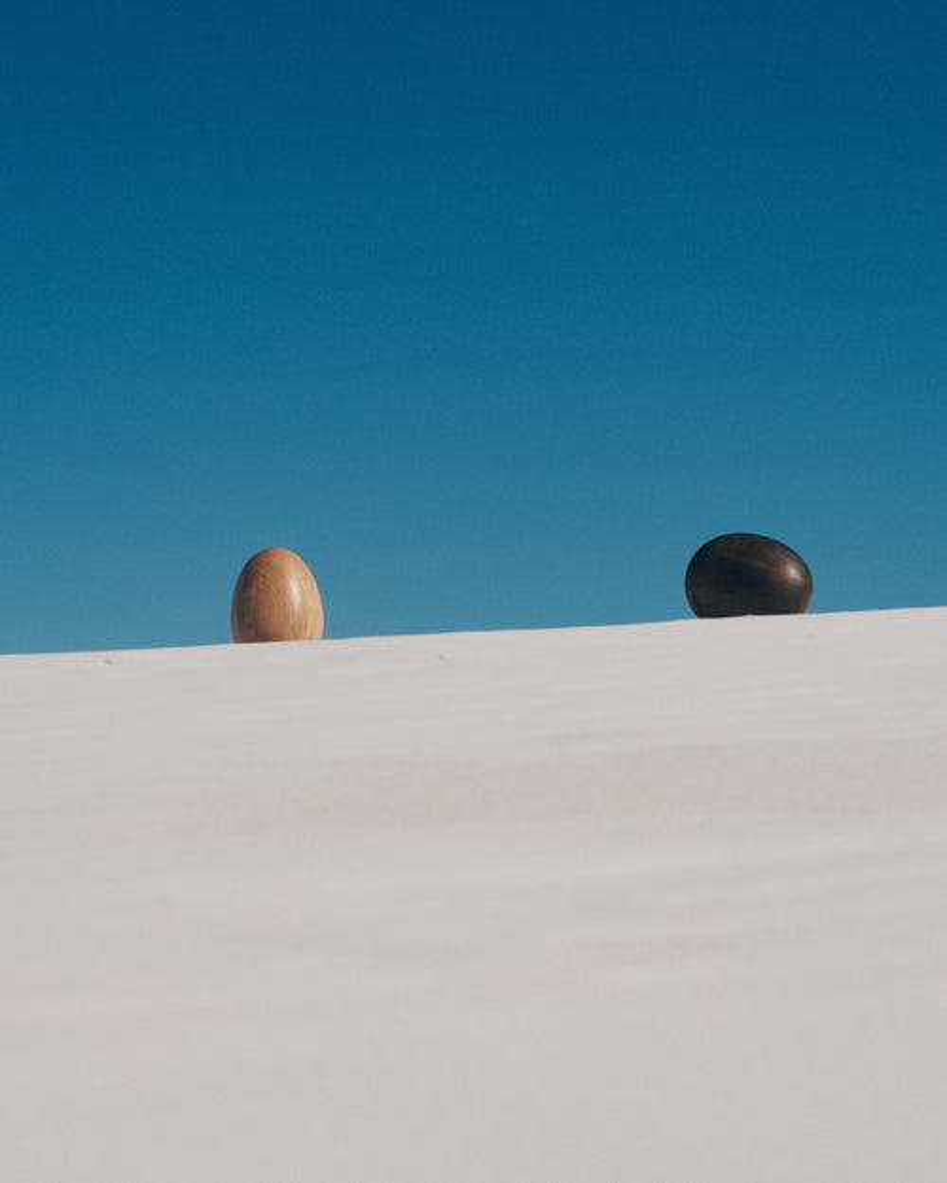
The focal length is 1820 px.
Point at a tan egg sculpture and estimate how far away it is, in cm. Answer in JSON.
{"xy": [277, 600], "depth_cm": 100.0}
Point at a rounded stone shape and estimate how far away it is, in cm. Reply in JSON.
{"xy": [747, 578], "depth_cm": 101.9}
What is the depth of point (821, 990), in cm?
45.1
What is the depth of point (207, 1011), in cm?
44.9
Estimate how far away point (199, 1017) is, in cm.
44.8
